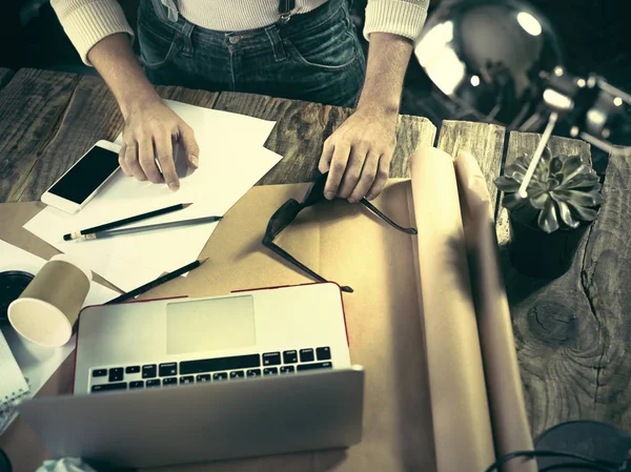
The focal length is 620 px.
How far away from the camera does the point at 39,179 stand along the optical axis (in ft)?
3.54

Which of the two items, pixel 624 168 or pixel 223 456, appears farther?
pixel 624 168

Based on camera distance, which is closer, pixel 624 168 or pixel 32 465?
pixel 32 465

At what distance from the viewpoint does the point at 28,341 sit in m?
0.88

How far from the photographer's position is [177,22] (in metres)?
1.27

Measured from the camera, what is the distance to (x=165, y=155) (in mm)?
1055

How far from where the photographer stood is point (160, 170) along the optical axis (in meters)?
1.06

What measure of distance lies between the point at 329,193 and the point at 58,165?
492 mm

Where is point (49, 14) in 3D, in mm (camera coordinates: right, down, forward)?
(-947, -791, 2211)

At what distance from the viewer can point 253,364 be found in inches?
31.5

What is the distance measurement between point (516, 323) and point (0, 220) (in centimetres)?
83

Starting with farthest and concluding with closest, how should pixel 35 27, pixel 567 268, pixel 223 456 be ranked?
pixel 35 27 → pixel 567 268 → pixel 223 456

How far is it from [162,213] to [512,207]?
55 centimetres

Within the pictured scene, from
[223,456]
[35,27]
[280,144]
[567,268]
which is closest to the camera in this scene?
[223,456]

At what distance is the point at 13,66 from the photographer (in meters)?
2.11

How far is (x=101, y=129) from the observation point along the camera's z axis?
1.16 metres

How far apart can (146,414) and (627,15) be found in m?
2.34

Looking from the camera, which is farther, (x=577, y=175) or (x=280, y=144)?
(x=280, y=144)

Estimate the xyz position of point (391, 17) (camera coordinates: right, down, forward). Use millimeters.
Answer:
(141, -405, 1148)

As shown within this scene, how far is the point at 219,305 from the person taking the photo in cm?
84

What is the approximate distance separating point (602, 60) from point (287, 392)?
1983mm

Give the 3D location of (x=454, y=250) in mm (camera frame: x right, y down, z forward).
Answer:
(194, 20, 861)

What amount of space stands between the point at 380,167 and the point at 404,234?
5.0 inches
